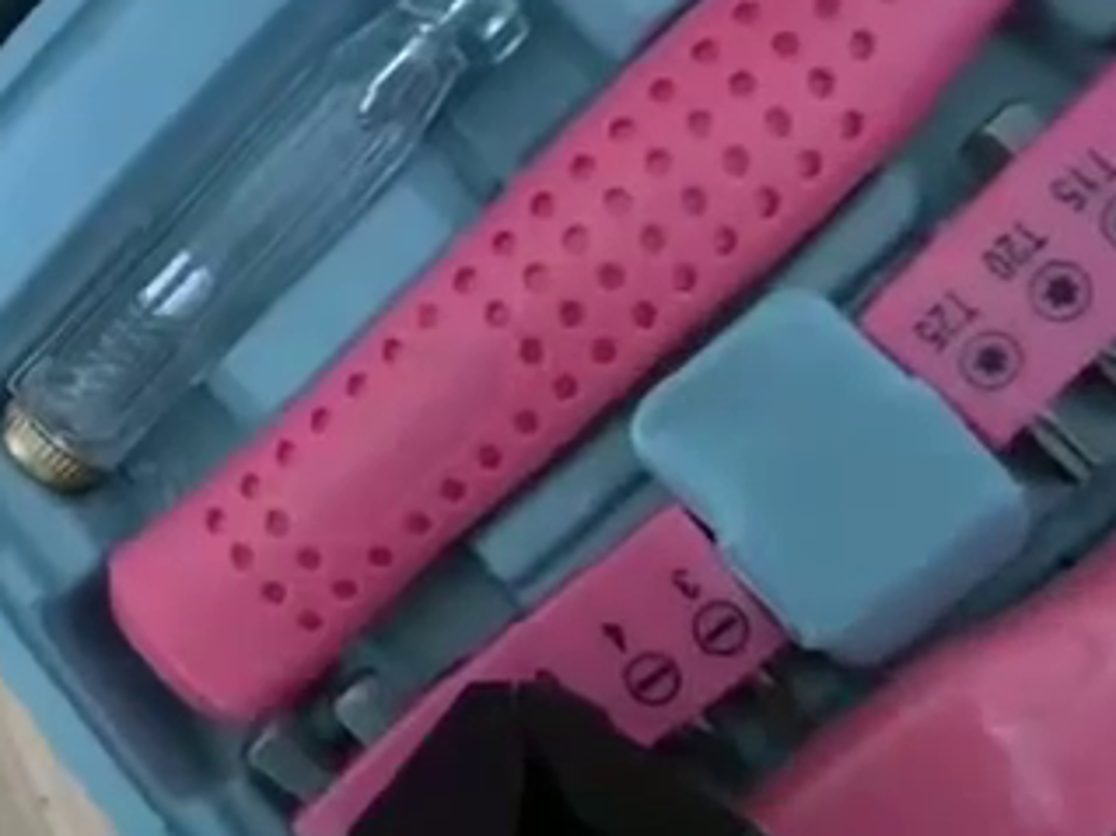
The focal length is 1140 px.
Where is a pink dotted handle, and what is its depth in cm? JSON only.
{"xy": [771, 99], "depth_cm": 9.4}
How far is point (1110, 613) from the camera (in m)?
0.089
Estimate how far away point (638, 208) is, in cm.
9.9
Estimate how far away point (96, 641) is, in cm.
11.0
